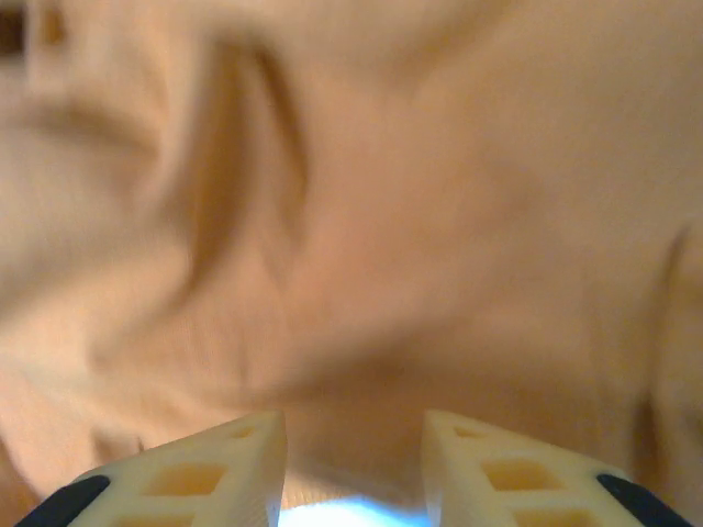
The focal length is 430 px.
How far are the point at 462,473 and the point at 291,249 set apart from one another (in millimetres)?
82

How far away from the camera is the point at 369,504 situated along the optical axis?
0.134m

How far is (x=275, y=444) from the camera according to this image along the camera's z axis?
8.2 cm

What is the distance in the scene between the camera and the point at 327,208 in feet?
0.417

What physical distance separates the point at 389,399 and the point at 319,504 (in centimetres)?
4.2

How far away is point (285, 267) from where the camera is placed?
0.130 metres

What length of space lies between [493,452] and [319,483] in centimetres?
8.2

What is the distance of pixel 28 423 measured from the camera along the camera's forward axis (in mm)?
159

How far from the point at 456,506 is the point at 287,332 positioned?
0.075 meters

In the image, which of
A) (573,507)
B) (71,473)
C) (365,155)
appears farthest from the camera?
(71,473)

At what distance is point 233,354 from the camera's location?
13.3 centimetres

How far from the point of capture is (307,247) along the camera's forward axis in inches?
5.07

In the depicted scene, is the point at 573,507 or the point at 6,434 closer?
the point at 573,507

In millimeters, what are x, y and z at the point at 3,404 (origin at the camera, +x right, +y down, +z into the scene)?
(-132, 52, 162)

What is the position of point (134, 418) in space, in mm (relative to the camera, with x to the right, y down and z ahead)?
(-71, 49, 140)

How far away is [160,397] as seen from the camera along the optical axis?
0.138 m

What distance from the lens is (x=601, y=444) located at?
12.1 cm

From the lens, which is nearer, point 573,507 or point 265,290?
point 573,507

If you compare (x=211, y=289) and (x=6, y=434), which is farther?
(x=6, y=434)

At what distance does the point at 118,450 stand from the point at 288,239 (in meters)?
0.092

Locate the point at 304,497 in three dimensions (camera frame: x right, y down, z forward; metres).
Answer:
(-0.015, 0.073, 0.137)

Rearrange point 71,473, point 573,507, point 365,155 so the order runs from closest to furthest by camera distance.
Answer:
point 573,507, point 365,155, point 71,473
